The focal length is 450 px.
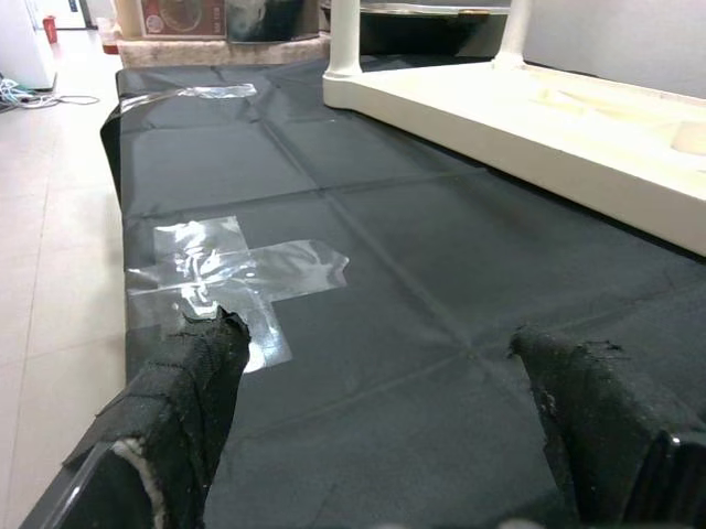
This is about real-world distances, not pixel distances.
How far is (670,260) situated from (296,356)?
0.826 feet

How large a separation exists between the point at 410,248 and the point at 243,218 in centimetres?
11.5

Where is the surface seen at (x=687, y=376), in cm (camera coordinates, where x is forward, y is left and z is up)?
(20.1, -14.6, -4.9)

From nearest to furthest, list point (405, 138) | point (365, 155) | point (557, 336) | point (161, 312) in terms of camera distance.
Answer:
point (557, 336)
point (161, 312)
point (365, 155)
point (405, 138)

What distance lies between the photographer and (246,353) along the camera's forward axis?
10.5cm

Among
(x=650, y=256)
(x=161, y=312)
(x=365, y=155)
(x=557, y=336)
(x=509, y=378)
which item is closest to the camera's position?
(x=557, y=336)

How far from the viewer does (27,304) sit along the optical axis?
1.200 metres

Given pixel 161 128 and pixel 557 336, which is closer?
pixel 557 336

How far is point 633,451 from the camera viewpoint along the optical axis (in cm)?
6.6

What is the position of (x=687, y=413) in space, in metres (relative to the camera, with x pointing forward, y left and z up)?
(0.065, -0.047, -0.021)

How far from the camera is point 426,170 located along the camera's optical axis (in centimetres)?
40.8

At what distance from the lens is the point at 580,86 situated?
66.5 cm

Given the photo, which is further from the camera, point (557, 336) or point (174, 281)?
point (174, 281)

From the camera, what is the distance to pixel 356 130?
49.6cm

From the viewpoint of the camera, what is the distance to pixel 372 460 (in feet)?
0.528

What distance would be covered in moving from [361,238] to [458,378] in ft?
0.417

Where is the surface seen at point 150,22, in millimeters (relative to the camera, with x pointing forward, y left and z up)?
(956, 443, 520)

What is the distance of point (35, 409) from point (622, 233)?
1.099 metres

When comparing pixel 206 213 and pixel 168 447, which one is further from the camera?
pixel 206 213

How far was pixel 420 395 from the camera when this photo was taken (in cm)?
18.6

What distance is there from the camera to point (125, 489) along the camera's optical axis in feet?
0.197

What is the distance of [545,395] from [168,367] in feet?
0.240

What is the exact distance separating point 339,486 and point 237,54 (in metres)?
1.087
